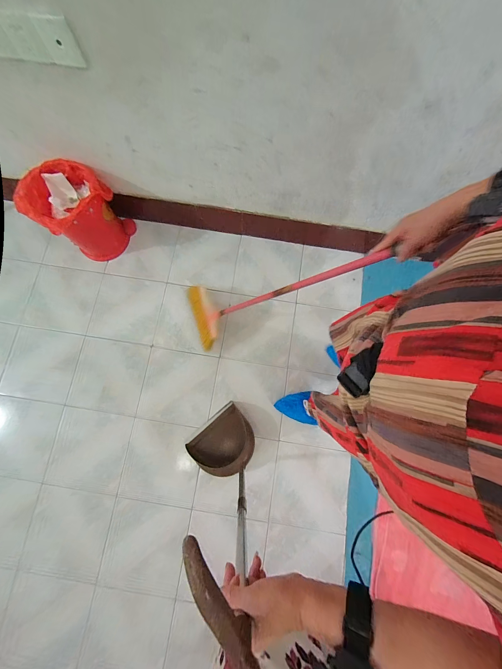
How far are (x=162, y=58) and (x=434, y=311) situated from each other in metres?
0.862

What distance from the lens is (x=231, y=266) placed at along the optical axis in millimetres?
1214

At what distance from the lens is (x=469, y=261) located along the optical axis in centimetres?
19.5

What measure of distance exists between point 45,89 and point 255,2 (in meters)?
0.636

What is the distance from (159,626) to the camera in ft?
2.898

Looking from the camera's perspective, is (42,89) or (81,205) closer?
(42,89)

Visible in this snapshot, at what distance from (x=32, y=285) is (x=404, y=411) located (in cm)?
151.9

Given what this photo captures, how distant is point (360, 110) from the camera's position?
671mm

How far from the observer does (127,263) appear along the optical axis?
1.220 metres

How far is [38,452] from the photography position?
1027 millimetres

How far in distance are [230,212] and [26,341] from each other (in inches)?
42.29

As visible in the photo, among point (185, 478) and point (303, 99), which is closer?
point (303, 99)

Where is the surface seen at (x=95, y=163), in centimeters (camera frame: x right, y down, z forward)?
(-59.3, -64.9, 98.3)

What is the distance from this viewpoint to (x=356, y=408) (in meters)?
0.349

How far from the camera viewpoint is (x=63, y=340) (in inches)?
44.71

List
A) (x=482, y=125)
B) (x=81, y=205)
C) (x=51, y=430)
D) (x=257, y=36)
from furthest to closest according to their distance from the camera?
(x=51, y=430) → (x=81, y=205) → (x=482, y=125) → (x=257, y=36)

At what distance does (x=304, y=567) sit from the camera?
3.274 ft

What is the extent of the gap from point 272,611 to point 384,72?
100.9cm

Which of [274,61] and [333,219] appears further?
[333,219]

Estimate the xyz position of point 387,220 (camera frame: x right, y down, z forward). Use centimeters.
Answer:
(54.7, -45.3, 103.9)

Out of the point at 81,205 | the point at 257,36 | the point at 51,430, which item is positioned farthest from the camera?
the point at 51,430

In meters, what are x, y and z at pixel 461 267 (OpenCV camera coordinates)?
(0.162, -0.051, 0.199)

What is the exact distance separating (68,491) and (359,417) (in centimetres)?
120.0
